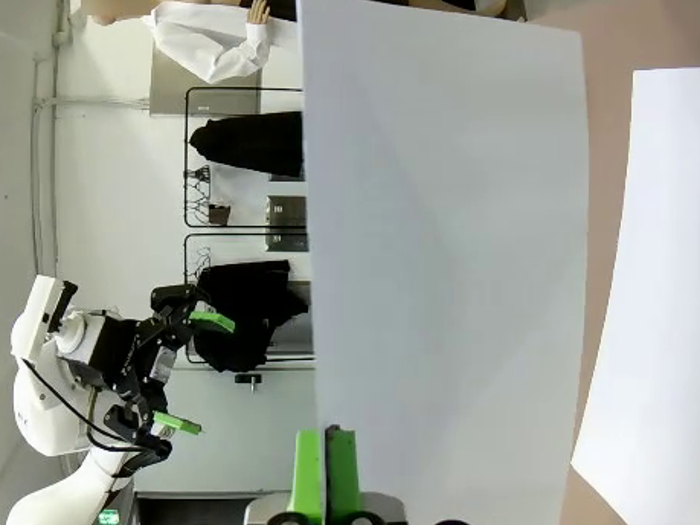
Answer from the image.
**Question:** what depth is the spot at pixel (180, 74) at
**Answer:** approximately 390cm

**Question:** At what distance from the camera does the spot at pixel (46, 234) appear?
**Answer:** approximately 375cm

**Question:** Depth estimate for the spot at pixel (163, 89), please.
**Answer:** approximately 389cm

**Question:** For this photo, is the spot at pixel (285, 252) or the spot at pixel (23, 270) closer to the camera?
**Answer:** the spot at pixel (23, 270)

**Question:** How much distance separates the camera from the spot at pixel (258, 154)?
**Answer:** approximately 380cm

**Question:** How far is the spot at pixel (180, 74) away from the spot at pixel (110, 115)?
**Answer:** approximately 63cm

